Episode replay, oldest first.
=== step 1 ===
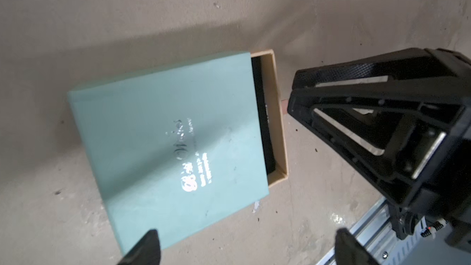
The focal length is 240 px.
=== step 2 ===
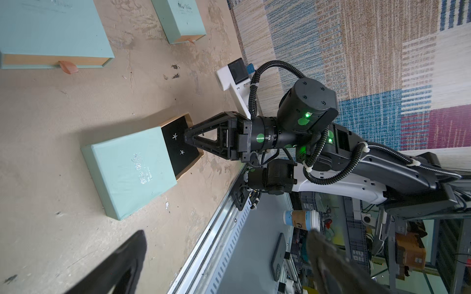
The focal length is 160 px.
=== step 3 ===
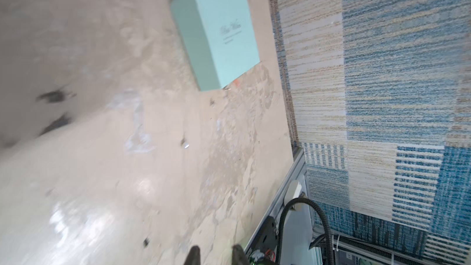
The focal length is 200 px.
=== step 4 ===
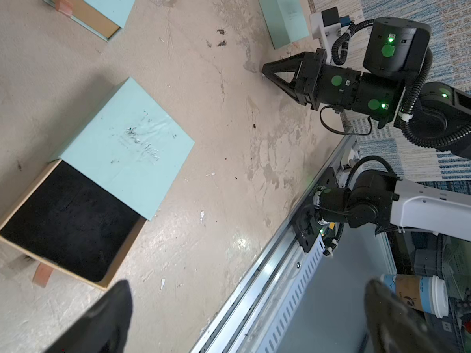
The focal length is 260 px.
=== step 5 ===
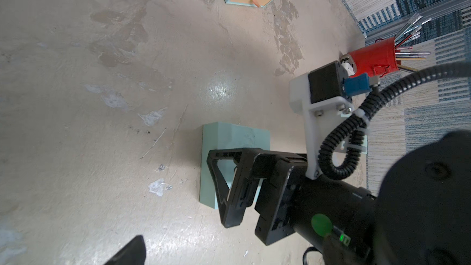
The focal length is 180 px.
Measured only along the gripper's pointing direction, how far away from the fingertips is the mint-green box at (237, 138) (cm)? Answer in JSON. {"answer_cm": 13.3}
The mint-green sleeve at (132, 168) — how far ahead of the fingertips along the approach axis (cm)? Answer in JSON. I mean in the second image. {"answer_cm": 11.0}
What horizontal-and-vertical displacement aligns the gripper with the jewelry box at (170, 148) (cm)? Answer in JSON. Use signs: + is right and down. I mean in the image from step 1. {"right_cm": -4.0, "down_cm": -1.4}
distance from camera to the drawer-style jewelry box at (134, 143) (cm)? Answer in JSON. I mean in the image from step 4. {"answer_cm": 23.3}
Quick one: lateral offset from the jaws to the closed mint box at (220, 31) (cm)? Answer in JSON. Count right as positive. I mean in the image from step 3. {"right_cm": 0.3}
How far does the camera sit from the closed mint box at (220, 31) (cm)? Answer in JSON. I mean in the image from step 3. {"answer_cm": 20.3}
